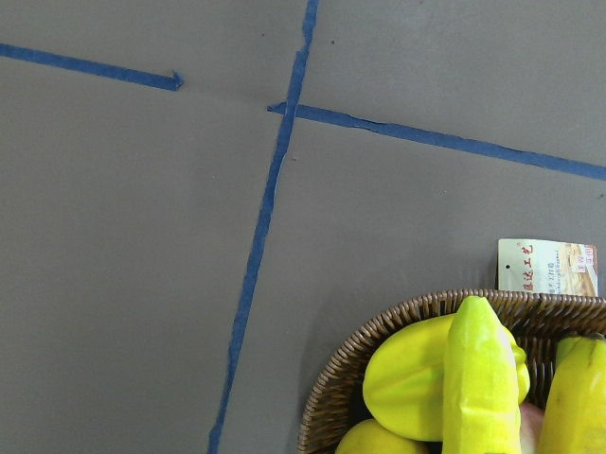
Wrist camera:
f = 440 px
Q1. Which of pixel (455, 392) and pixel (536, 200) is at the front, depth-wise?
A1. Pixel (455, 392).

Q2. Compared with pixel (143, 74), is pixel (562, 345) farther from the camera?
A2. Nope.

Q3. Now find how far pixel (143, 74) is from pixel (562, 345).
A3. 36.3 cm.

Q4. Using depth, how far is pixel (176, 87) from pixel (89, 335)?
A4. 20.6 cm.

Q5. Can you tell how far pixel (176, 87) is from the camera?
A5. 34.3 cm.

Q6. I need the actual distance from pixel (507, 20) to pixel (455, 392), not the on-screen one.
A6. 27.7 cm.

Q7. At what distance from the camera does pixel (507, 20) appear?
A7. 33.4 cm.

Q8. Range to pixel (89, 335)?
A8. 34.2 cm.

